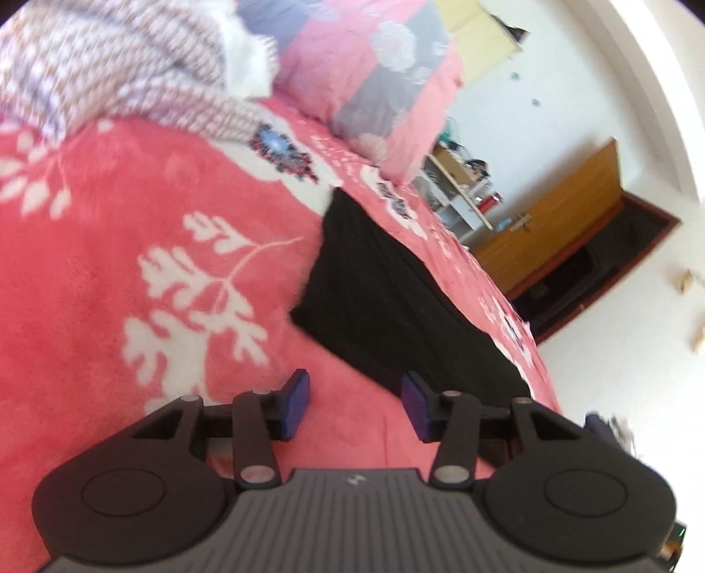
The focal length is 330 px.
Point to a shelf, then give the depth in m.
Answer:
[460,192], 2.115 m

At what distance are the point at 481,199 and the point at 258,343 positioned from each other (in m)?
2.431

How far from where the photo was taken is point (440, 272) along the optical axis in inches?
23.80

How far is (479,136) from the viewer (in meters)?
2.239

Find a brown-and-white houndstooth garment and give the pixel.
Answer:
(110, 75)

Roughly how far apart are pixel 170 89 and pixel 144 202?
0.114m

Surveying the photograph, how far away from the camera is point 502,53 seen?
155.3 centimetres

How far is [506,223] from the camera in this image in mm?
2292

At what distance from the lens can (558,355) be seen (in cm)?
193.1

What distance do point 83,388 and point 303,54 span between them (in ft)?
2.032

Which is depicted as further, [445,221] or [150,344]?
[445,221]

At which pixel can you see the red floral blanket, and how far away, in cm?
(154,265), 12.7 cm

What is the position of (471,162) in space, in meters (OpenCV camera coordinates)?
(0.921, -1.088, 2.307)

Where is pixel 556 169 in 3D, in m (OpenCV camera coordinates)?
(1.755, -1.142, 2.299)

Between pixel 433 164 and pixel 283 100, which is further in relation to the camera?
pixel 433 164

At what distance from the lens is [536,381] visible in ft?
2.584

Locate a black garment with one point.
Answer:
[384,304]

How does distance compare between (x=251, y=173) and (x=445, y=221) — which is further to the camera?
(x=445, y=221)

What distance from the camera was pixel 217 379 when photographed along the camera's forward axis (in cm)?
12.0

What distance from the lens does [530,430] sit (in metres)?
0.073

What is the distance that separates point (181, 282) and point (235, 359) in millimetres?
43
